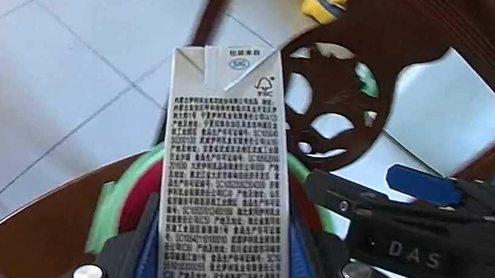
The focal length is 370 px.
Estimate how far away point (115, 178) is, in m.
0.579
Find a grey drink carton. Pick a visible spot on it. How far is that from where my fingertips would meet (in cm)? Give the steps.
Where the fingertips would meet: at (224, 206), depth ≈ 13.1 cm
Grey drink carton: at (225, 214), depth ≈ 10.1 cm
Forward = object depth - fingertip depth = 10.1 - 13.1 = -3.0 cm
Right of the fingertips ≈ 0.0 cm
Down from the fingertips ≈ -0.6 cm
Total distance = sqrt(forward^2 + right^2 + down^2) = sqrt((-3.0)^2 + 0.0^2 + (-0.6)^2) = 3.1 cm
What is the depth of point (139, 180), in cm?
35.3
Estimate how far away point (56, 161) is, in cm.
99.4
